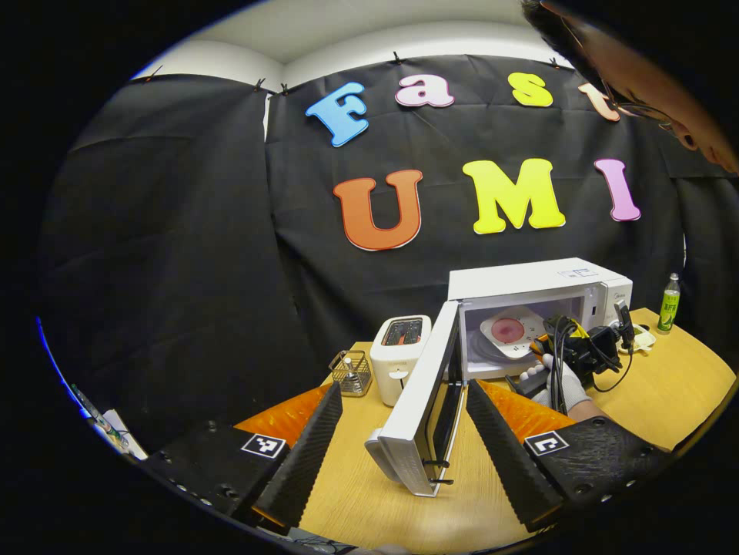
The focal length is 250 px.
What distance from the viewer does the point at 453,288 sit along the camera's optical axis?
19.02 inches

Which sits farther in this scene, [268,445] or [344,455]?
[344,455]

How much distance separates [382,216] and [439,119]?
46.4 cm

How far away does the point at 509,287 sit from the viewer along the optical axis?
0.418 metres

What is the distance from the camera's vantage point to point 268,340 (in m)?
0.758

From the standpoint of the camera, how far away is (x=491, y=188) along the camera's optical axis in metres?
0.684

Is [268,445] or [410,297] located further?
[410,297]

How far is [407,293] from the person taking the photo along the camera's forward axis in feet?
2.606

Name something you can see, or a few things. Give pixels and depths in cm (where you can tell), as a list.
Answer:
- green bottle (669, 302)
- plate (512, 330)
- small wire basket (352, 371)
- white toaster (398, 358): 41.1 cm
- white microwave (535, 281): 41.4 cm

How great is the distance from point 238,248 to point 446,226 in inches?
26.60

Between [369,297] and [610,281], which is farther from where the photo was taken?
[369,297]

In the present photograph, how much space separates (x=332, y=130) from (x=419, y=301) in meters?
0.783

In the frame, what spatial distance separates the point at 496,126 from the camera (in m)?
0.630

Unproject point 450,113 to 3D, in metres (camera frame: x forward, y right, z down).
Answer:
(0.661, 0.257, -0.670)

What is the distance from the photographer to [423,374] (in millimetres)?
226

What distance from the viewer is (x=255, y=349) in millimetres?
723

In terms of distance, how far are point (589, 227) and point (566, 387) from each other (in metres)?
0.741

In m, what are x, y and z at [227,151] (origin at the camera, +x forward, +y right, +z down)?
(0.656, -0.528, -0.495)
